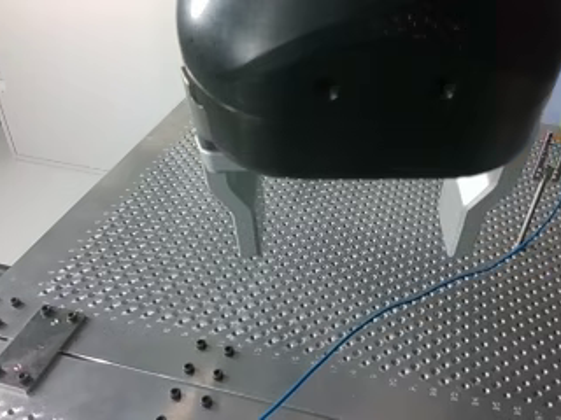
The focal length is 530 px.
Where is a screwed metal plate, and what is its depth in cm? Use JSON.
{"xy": [28, 350], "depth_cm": 52.4}
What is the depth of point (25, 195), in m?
1.948
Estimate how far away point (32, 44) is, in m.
1.729
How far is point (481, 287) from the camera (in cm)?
64.4
